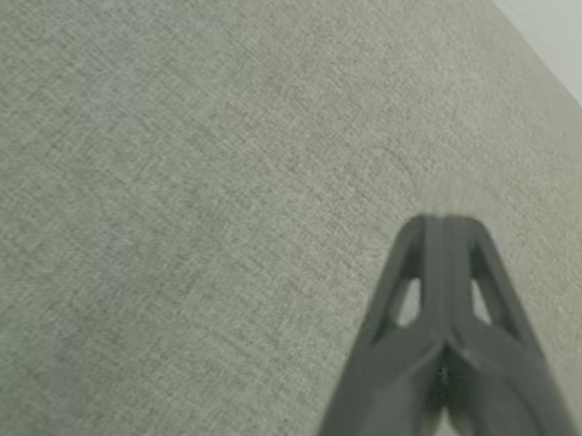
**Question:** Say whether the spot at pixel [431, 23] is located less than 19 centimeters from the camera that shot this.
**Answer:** no

